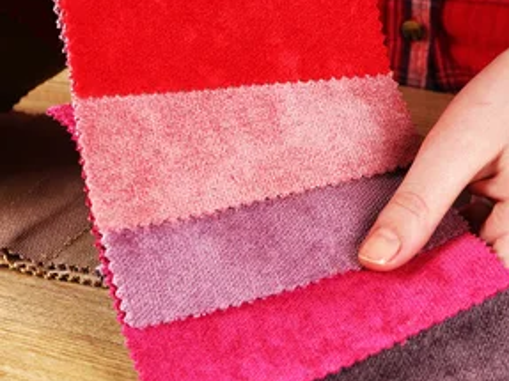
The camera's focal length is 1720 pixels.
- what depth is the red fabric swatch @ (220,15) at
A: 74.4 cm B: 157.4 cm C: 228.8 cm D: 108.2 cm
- A: 74.4 cm
